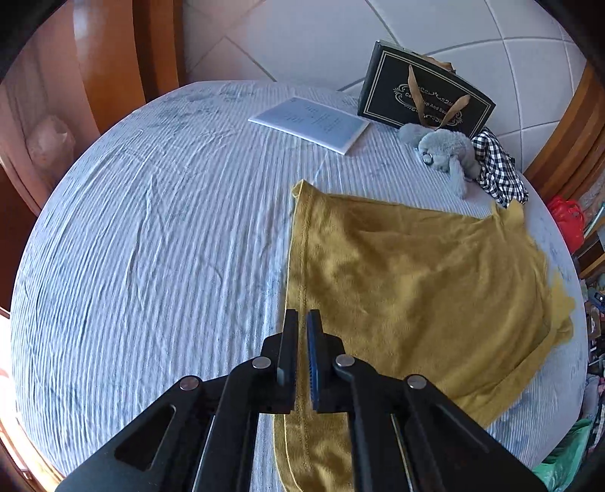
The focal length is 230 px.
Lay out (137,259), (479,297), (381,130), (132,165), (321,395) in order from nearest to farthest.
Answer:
(321,395) → (137,259) → (479,297) → (132,165) → (381,130)

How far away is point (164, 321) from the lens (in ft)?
0.635

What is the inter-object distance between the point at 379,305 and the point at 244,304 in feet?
0.435

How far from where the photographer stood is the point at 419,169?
1.196 ft

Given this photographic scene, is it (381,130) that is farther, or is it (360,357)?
(381,130)

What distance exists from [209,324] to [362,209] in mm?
224

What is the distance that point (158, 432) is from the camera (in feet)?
0.151

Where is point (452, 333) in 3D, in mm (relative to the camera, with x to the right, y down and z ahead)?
(174, 86, 215)

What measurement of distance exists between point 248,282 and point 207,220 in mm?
94

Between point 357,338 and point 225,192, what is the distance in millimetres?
231

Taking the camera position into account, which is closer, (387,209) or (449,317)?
(449,317)

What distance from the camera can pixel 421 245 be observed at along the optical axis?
0.270m

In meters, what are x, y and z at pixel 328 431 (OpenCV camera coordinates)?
(0.025, 0.150, 0.161)

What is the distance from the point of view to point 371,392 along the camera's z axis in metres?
0.063

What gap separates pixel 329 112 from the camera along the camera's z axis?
417 mm

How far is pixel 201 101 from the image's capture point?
0.409 meters

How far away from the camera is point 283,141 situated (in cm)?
34.5

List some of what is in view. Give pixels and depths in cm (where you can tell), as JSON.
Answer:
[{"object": "dark gift bag", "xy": [422, 91], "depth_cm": 33.3}, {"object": "thin booklet", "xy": [309, 123], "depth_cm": 37.9}, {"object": "white quilted headboard", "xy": [340, 34]}]
